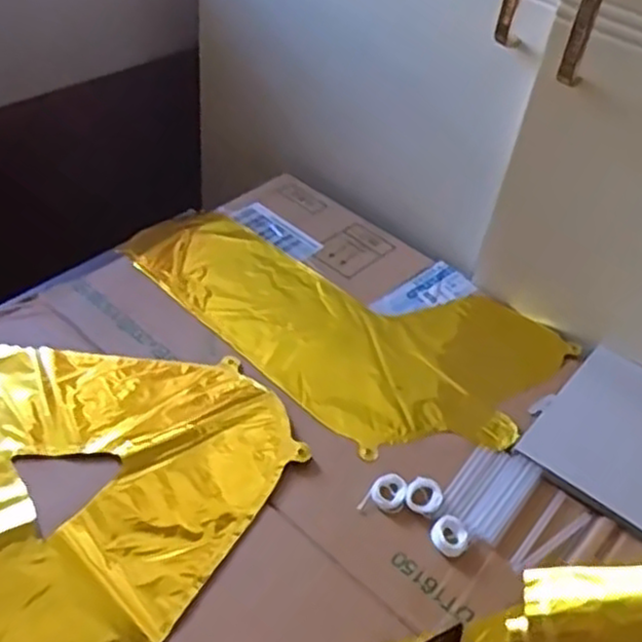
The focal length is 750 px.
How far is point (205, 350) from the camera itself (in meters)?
0.652

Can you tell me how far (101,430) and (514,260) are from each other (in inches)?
16.05

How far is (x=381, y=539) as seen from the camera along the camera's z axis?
53.6 centimetres

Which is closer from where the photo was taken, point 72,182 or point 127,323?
point 127,323

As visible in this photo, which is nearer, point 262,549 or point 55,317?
point 262,549

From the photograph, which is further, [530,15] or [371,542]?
[530,15]

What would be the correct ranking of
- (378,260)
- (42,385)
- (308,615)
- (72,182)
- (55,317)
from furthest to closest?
(72,182)
(378,260)
(55,317)
(42,385)
(308,615)

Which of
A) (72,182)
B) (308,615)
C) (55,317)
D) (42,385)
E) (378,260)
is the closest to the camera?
(308,615)

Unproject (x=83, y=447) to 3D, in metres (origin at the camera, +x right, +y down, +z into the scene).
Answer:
(-0.177, 0.094, 0.560)

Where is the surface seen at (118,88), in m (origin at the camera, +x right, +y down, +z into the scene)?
(-0.292, -0.335, 1.077)

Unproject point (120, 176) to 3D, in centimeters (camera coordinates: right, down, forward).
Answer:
(-31.5, -22.8, 117.5)

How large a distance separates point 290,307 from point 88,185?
1.941 ft

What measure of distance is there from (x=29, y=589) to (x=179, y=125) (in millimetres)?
858

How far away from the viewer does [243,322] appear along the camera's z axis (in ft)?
2.221

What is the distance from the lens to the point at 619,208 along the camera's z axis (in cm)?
67.9

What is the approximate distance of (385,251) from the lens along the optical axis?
2.513 ft

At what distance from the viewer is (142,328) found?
0.659 m

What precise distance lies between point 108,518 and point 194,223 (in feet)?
1.158

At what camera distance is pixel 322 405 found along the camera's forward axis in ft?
1.999

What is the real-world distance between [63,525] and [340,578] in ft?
0.633

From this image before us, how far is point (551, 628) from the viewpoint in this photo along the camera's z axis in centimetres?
18.7

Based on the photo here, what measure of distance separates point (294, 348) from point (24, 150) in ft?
1.949

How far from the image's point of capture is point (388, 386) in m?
0.631
